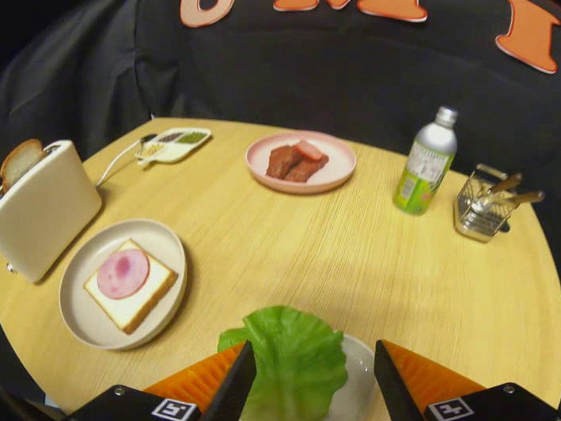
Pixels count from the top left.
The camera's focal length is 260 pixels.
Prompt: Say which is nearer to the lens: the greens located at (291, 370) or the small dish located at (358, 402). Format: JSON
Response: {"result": "greens"}

